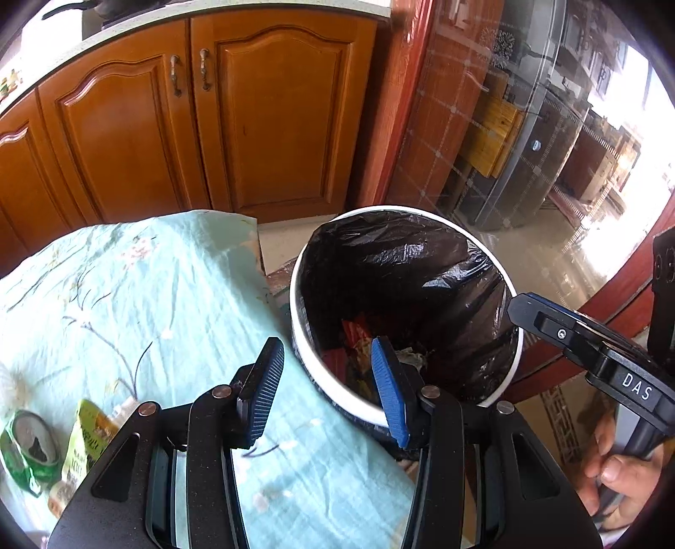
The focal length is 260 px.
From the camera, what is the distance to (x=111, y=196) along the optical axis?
21.78 inches

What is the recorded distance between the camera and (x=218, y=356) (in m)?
0.174

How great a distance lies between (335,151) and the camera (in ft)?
2.372

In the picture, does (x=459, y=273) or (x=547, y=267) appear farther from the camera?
(x=547, y=267)

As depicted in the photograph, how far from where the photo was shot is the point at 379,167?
0.715 m

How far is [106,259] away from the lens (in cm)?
21.4

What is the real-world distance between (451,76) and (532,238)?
0.358 m

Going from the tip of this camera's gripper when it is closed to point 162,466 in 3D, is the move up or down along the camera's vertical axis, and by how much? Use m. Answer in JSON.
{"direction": "down", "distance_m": 0.019}

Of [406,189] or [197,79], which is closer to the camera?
[197,79]

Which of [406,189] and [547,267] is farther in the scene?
[406,189]

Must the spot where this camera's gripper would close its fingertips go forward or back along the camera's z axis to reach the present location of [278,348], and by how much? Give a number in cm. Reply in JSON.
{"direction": "back", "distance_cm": 1.9}

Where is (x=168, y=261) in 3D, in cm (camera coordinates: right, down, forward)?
(-15.1, -1.6, 21.9)

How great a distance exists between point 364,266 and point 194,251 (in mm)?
164

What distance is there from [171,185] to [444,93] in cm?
73.6

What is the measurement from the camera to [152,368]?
0.160 m

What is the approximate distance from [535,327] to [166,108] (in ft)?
2.465

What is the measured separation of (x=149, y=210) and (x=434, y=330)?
0.810 meters

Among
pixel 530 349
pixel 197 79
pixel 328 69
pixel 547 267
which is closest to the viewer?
pixel 547 267

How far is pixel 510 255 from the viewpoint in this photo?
367 mm

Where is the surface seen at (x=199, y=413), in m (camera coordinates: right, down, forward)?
(-0.037, 0.040, 0.063)

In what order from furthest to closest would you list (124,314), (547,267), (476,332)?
(547,267) > (476,332) > (124,314)

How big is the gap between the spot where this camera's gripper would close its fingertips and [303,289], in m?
0.059

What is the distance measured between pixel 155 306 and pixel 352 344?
0.228 m

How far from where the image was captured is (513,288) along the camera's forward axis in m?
0.196

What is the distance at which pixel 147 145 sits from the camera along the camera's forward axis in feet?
1.634

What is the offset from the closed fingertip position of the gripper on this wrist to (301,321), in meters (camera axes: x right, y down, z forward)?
(-0.015, -0.006, 0.036)

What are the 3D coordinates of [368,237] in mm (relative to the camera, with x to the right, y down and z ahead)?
(40, -37, 234)
